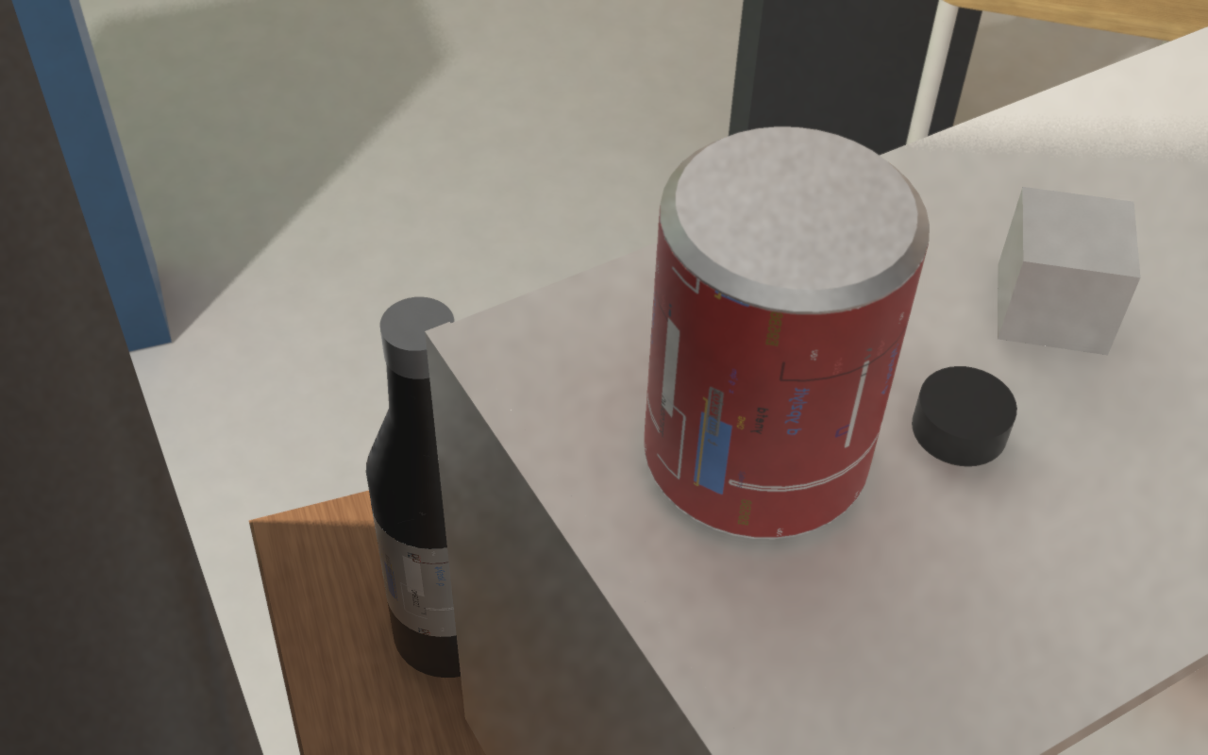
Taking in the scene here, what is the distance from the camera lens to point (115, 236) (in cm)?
195.5

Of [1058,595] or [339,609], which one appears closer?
[1058,595]

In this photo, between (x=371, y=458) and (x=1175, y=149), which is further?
(x=371, y=458)

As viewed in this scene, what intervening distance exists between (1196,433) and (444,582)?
33.9cm

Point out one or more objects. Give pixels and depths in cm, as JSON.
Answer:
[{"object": "cap", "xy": [964, 415], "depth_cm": 47.2}, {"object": "cube", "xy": [1067, 271], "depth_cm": 48.5}]

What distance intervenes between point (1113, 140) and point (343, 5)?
7.557 feet

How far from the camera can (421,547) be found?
0.651m

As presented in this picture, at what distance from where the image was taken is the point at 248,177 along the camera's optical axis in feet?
7.800

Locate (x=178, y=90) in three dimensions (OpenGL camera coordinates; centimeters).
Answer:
(-74.1, 50.1, -252.5)

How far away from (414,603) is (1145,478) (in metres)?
0.351

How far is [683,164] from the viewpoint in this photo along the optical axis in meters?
0.408

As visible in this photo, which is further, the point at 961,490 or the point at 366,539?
the point at 366,539

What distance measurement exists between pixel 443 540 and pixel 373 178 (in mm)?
1807

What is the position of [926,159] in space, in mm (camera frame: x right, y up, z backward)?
(129, 87, -578)

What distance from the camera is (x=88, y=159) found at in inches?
72.91

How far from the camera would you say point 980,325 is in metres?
0.519

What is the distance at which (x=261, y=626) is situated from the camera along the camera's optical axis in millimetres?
1820

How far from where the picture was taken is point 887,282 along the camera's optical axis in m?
0.379
